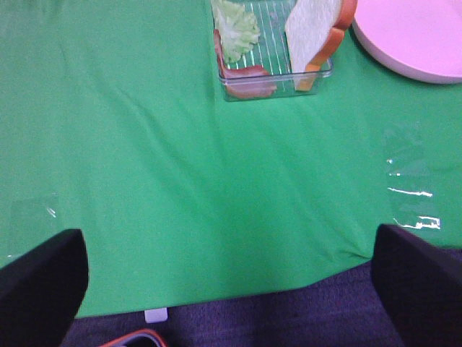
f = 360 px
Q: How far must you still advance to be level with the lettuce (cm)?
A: Along where the gripper points, the separation between its tips and the lettuce is 42.0 centimeters.
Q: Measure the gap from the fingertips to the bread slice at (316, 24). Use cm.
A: The gap between the jaw tips and the bread slice at (316, 24) is about 34.2 centimeters.
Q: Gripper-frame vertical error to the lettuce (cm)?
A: The vertical component of the lettuce's offset from the gripper axis, in the wrist image, is 6.8 centimeters up.
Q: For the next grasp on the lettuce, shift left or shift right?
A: To reach the lettuce, the hand has to go right.
